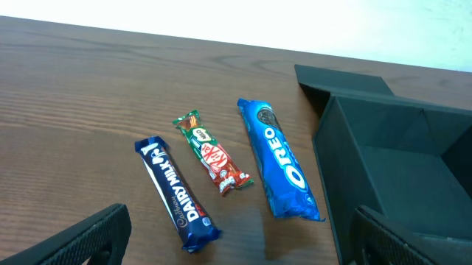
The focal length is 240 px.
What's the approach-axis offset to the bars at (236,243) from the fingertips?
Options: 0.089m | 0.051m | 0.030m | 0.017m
0.089m
